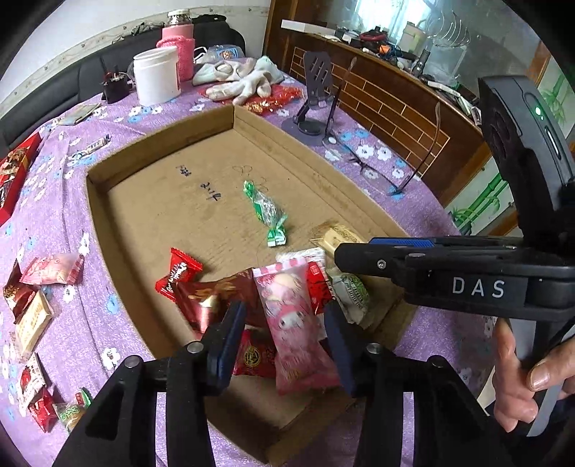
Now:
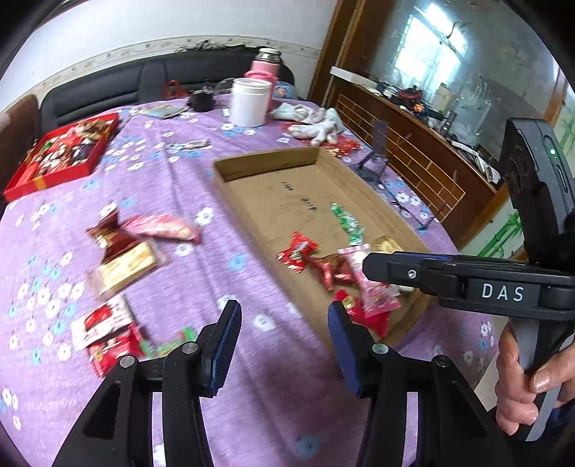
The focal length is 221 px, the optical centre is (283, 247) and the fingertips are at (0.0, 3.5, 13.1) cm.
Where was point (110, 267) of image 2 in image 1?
[21, 326]
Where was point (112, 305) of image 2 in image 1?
[30, 367]
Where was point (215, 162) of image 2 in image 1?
[93, 167]
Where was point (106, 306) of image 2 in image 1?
[26, 367]
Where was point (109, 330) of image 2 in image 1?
[34, 392]
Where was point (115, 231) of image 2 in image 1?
[18, 286]
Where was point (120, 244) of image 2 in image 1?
[22, 300]
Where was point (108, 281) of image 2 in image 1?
[23, 341]
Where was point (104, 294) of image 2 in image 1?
[23, 355]
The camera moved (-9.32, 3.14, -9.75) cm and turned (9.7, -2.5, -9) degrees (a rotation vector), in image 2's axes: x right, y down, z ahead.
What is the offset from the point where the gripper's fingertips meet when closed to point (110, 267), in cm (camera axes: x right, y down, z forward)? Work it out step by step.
Same point in image 1: (21, 326)
Lens distortion: too large to triangulate
Estimated depth ~ 18.2 cm
Right of the camera ~ -18.6 cm
Down from the camera ~ 2.1 cm
Offset = (right, down, depth) - fingertips = (-18.6, 2.1, 18.2) - (0.0, 3.5, 13.1) = (-18.6, -1.4, 5.1) cm
Is that point where the fingertips would close? no
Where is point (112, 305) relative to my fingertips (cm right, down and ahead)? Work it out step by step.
Same point in image 1: (30, 367)
Lens distortion: too large to triangulate
Estimated depth ~ 16.1 cm
Right of the camera ~ -16.6 cm
Down from the camera ~ 5.6 cm
Offset = (right, down, depth) - fingertips = (-16.6, 5.6, 16.1) - (0.0, 3.5, 13.1) = (-16.6, 2.1, 3.0) cm
Is that point where the fingertips would close? no
